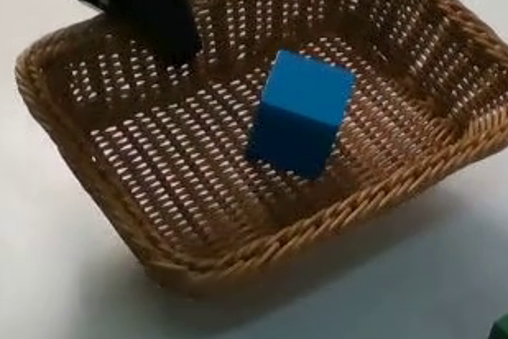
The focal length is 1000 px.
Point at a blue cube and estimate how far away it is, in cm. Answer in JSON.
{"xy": [306, 94], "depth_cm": 60.8}
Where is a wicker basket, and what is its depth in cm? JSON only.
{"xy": [153, 135], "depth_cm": 65.3}
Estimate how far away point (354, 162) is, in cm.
64.4
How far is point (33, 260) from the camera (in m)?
0.64
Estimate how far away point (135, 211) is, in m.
0.55
